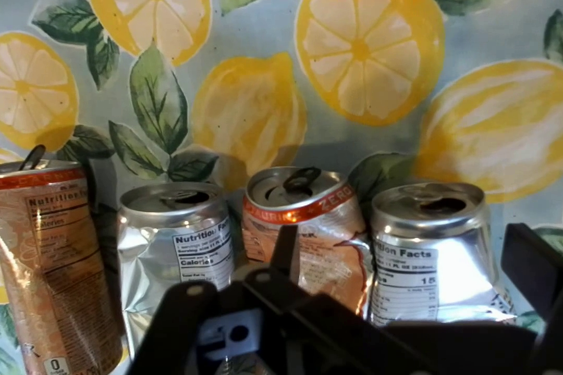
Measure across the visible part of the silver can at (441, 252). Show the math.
Physical size ≈ 5.5 cm
Opposite edges: (374, 254), (491, 251)
Size in pixels = √((491 - 374)² + (254 - 251)²) = 117 px
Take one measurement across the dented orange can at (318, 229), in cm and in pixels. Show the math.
Physical size ≈ 7.0 cm
Opposite edges: (245, 193), (371, 256)
Size in pixels = √((371 - 245)² + (256 - 193)²) = 141 px
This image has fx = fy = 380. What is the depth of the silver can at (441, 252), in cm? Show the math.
Distance from the camera = focal length × physical size / size in pixels = 380 × 5.5 / 117 = 17.9 cm
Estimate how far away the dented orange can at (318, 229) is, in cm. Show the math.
Distance from the camera = focal length × physical size / size in pixels = 380 × 7.0 / 141 = 18.9 cm
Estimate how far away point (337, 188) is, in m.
0.185
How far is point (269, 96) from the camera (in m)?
0.219
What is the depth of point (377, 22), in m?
0.196
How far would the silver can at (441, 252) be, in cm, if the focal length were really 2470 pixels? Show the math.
Distance from the camera = focal length × physical size / size in pixels = 2470 × 5.5 / 117 = 116.1 cm
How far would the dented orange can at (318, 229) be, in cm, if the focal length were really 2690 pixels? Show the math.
Distance from the camera = focal length × physical size / size in pixels = 2690 × 7.0 / 141 = 133.5 cm
